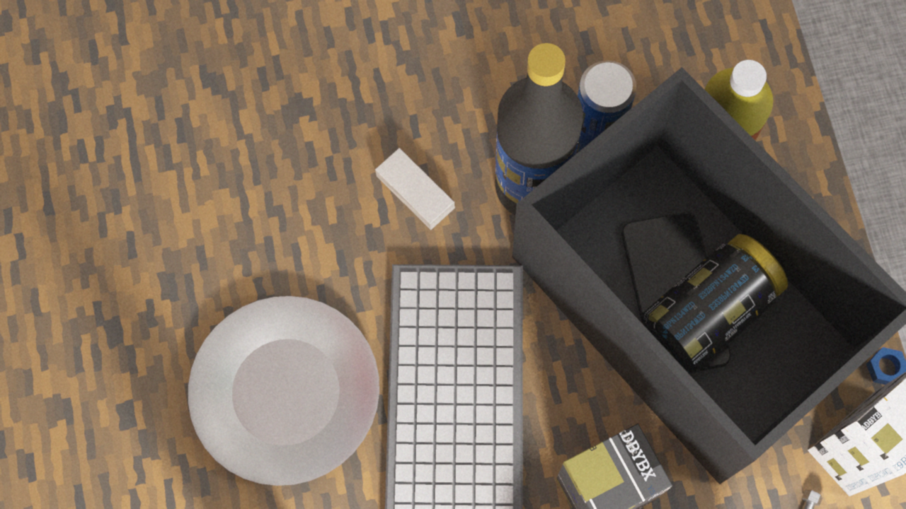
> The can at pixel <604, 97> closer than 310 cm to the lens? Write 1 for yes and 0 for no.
1
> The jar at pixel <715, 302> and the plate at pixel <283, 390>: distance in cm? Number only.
42
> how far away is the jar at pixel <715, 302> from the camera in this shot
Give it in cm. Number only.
124
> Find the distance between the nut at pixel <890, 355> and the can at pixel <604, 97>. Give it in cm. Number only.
38
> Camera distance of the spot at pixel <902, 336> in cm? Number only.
199
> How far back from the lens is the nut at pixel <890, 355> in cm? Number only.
129
